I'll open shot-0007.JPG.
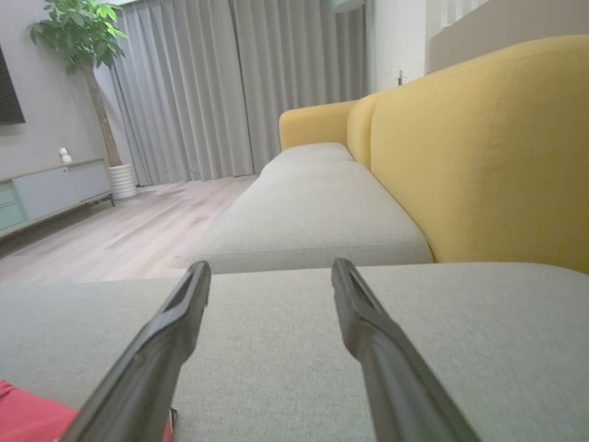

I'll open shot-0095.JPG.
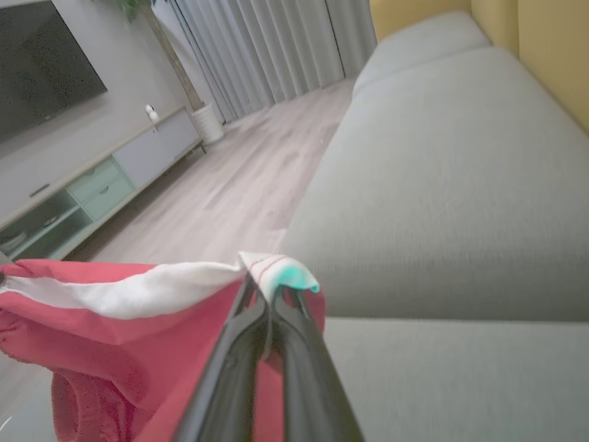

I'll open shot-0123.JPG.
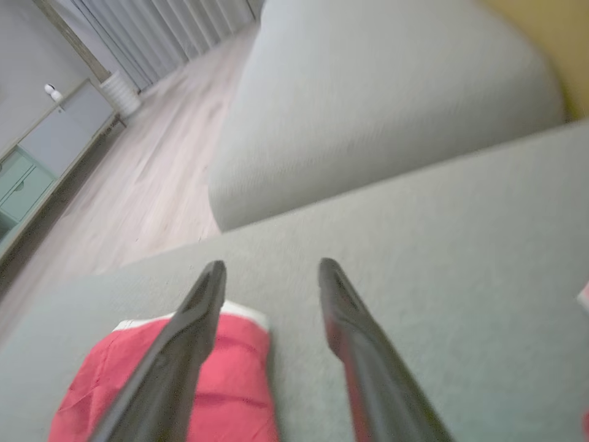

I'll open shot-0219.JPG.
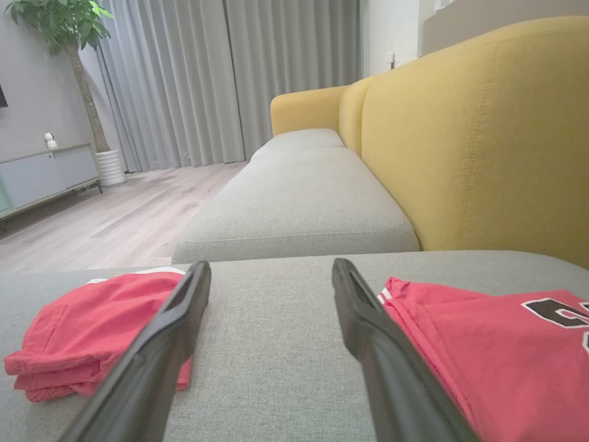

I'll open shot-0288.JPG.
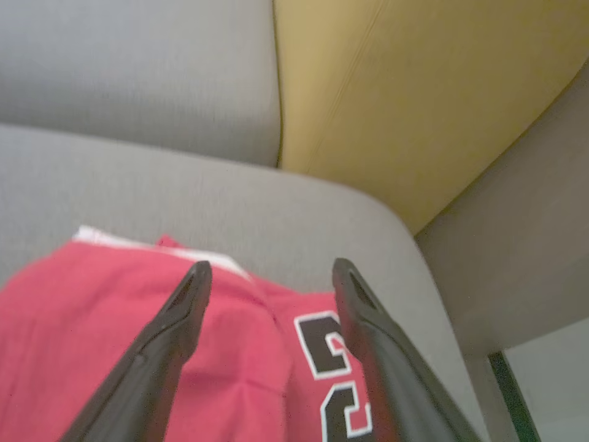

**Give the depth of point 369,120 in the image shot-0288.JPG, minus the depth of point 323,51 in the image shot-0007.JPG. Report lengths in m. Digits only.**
-3.02

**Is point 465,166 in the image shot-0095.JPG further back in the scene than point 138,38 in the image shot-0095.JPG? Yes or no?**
No

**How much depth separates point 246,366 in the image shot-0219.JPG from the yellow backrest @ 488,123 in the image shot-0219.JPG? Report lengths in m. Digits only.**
0.25

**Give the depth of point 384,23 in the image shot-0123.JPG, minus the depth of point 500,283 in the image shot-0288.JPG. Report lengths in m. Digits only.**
0.14

